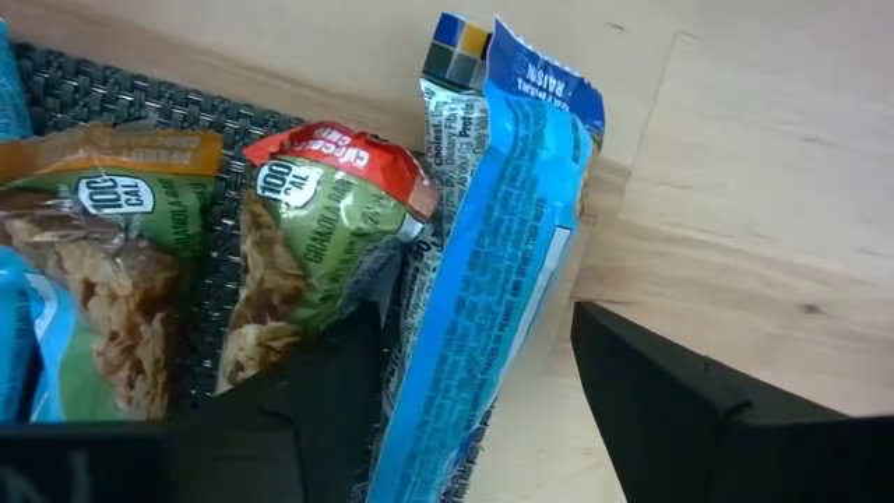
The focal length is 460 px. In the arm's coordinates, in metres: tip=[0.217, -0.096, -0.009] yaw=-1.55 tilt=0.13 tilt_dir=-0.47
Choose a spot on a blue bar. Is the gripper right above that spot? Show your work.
Blue bar: at (510, 239)
Going straight down, the gripper lands at: (487, 323)
Offset right in the picture ≈ -0.001 m
Offset up in the picture ≈ 0.027 m
Picture right, in the arm's axes = (cos(yaw), sin(yaw)) = (cos(-1.55), sin(-1.55)) = (0.021, -1.000)
Picture up, in the arm's axes = (-sin(yaw), cos(yaw)) = (1.000, 0.021)
Move = offset right × picture right + offset up × picture up = -0.001 × (0.021, -1.000) + 0.027 × (1.000, 0.021) = (0.027, 0.002) m
New position = tip + move = (0.217, -0.096) + (0.027, 0.002) = (0.244, -0.094) m
Length of the move = √(0.027² + 0.002²) = 0.027 m
Lined up (within 0.02 m)? 0.027 ≥ 0.02, so no
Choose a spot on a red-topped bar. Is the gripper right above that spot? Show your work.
Red-topped bar: at (314, 196)
Going straight down, the gripper lands at: (487, 323)
Offset right in the picture ≈ -0.033 m
Offset up in the picture ≈ 0.034 m
Picture right, in the arm's axes = (cos(yaw), sin(yaw)) = (cos(-1.55), sin(-1.55)) = (0.021, -1.000)
Picture up, in the arm's axes = (-sin(yaw), cos(yaw)) = (1.000, 0.021)
Move = offset right × picture right + offset up × picture up = -0.033 × (0.021, -1.000) + 0.034 × (1.000, 0.021) = (0.033, 0.034) m
New position = tip + move = (0.217, -0.096) + (0.033, 0.034) = (0.250, -0.062) m
Length of the move = √(0.033² + 0.034²) = 0.047 m
Lined up (within 0.02 m)? 0.047 ≥ 0.02, so no
